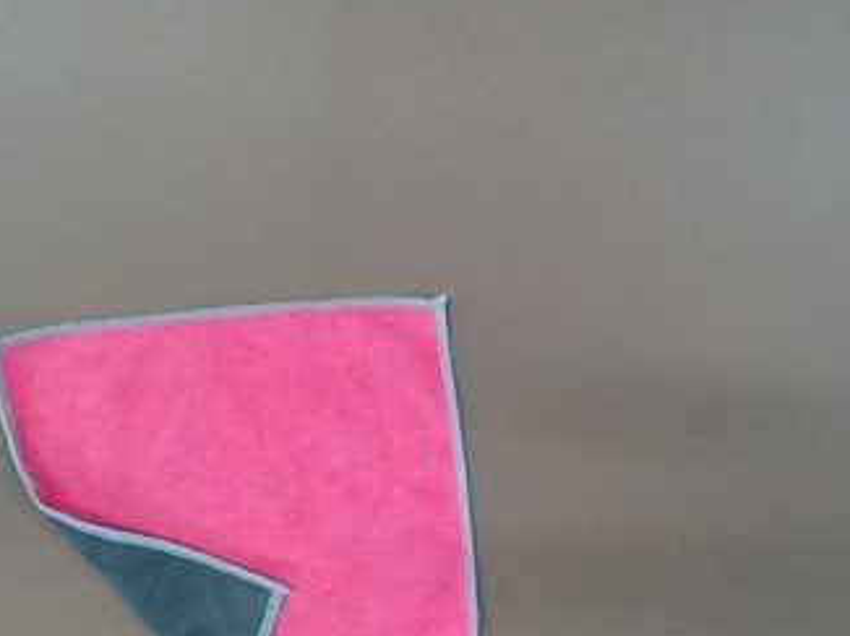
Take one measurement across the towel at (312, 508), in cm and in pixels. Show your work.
Physical size: about 22.4 cm
Endpoints: (60, 534), (467, 493)
Size in the image = sqrt((467 - 60)^2 + (534 - 493)^2) = 409 px
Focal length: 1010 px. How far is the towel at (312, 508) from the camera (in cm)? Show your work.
Distance = focal length * physical size / size in the image = 1010 * 22.4 / 409 = 55.3 cm
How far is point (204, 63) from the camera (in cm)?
49.1
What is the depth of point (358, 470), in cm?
54.5
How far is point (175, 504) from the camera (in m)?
0.55
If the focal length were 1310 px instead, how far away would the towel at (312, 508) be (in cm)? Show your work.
Distance = focal length * physical size / size in the image = 1310 * 22.4 / 409 = 71.7 cm
